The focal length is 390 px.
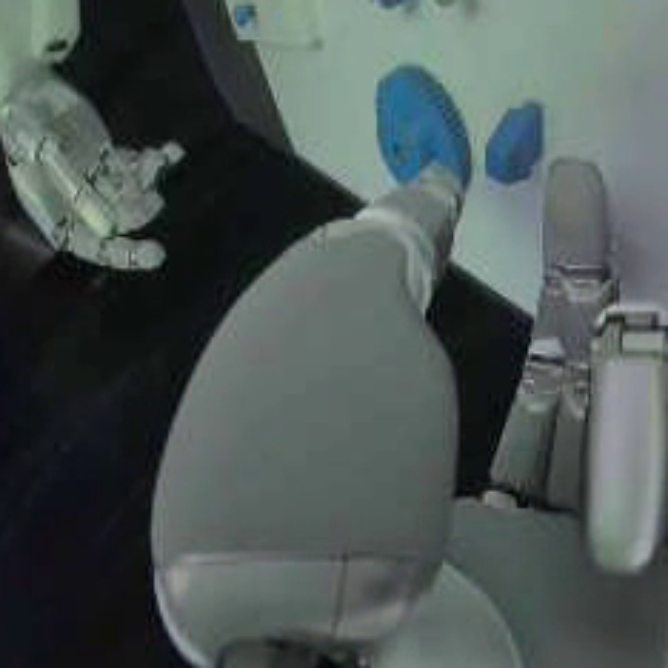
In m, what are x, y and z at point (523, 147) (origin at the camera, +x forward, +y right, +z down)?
(0.120, 0.067, -0.055)

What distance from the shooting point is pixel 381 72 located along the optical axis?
19.4 cm

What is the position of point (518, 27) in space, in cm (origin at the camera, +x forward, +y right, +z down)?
(10.6, 5.9, -8.7)

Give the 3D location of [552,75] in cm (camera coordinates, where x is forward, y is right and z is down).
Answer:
(10.6, 7.2, -7.3)

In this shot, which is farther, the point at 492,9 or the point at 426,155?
the point at 426,155

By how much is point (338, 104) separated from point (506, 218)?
0.147m

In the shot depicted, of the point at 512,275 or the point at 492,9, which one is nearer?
the point at 492,9

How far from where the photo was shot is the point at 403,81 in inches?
6.54

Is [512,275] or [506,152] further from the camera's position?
[512,275]

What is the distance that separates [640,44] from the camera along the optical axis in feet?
0.234

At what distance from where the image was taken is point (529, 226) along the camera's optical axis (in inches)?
6.57

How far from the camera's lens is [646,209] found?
0.335 ft

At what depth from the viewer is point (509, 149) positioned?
0.383ft

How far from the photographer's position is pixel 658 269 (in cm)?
11.1

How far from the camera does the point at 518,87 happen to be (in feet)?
0.401

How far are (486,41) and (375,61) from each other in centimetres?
8.3

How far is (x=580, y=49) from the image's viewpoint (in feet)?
0.296

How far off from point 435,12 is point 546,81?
5.6 cm

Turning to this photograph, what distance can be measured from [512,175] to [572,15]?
52 millimetres

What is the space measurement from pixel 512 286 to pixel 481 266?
2.5cm

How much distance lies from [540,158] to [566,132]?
0.76 inches
